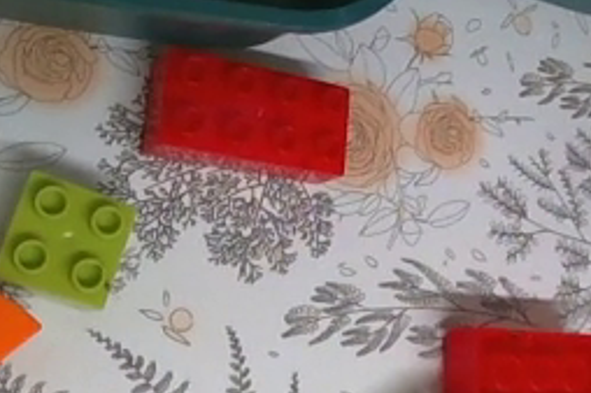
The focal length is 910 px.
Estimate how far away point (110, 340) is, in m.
0.274
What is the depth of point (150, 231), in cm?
28.6
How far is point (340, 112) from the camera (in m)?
0.308
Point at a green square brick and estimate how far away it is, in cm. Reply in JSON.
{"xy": [66, 238], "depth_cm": 25.4}
